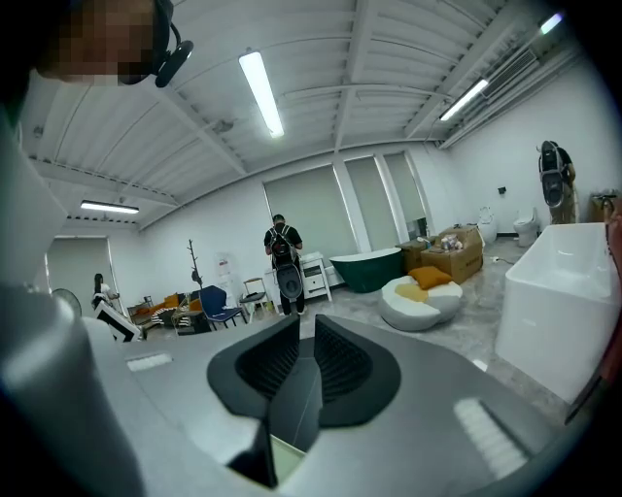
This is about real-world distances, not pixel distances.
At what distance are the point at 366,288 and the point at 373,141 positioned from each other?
289.0 centimetres

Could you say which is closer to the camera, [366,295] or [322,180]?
[366,295]

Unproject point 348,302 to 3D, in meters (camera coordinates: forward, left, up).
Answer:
(2.125, -0.629, -0.928)

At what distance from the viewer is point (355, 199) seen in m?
2.812

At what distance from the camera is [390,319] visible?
128.0 centimetres

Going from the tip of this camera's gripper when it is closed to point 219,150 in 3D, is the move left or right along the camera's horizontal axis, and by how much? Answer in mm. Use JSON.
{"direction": "left", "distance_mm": 1286}

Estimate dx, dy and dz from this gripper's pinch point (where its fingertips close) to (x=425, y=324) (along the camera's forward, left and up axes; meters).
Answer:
(0.887, -1.049, -0.679)

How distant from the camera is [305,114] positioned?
1.773 m

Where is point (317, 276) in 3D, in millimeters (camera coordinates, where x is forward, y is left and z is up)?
(2352, -158, -553)

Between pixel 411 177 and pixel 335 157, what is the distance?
1.837 metres

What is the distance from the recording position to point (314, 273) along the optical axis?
2.378 meters

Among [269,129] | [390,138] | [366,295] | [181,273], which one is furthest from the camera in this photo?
[181,273]

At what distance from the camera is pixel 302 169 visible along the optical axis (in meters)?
2.881

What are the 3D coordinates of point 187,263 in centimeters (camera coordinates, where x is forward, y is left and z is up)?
(287.1, 283.2, -50.2)

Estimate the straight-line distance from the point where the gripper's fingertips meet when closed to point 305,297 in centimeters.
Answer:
241.5

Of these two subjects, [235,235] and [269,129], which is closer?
[269,129]

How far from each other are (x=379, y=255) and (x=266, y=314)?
218.1 centimetres

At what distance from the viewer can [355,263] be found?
7.234 feet

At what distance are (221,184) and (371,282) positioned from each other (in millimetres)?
3376

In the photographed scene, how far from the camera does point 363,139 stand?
8.307ft

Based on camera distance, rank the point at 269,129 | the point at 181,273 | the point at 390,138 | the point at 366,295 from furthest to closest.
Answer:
the point at 181,273, the point at 390,138, the point at 366,295, the point at 269,129

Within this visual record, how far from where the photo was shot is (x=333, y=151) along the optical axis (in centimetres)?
282.3

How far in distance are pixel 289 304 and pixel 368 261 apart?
1.389 metres

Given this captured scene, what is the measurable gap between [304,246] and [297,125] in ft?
7.160

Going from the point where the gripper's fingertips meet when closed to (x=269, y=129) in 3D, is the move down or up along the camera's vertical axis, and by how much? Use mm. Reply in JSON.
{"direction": "up", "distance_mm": 1487}

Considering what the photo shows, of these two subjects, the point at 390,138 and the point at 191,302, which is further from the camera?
the point at 390,138

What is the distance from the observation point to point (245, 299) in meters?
2.268
